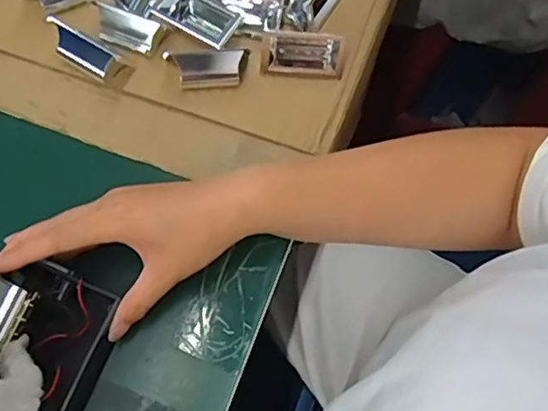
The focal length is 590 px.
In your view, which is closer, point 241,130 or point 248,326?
point 248,326

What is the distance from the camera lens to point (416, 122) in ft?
4.008

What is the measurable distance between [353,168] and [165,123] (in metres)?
0.154

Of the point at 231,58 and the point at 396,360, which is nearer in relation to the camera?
the point at 396,360

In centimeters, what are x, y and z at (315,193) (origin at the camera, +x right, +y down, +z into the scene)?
(2.7, -0.8, 39.9)

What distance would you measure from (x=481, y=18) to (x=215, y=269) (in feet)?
1.906

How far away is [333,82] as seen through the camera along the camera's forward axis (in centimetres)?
48.3

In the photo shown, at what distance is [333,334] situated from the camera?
61.8cm

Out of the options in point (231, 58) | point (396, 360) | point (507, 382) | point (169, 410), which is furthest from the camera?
point (231, 58)

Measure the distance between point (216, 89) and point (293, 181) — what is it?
120 mm

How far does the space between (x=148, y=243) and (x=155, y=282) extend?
0.089 ft

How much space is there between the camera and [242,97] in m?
0.470

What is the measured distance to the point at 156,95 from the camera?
468 millimetres

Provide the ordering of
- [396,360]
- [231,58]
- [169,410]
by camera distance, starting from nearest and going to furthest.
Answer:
1. [396,360]
2. [169,410]
3. [231,58]

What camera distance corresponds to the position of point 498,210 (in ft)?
1.374

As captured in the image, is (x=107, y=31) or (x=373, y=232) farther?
(x=107, y=31)

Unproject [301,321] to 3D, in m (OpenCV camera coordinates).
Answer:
(0.030, 0.125, 0.636)

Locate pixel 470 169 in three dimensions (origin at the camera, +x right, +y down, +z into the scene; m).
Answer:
(0.132, -0.024, 0.413)

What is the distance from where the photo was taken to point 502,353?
11.11 inches

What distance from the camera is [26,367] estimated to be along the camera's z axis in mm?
348

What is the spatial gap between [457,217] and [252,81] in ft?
0.618

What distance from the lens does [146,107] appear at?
0.466m

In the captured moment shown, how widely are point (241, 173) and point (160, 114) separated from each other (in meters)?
0.111
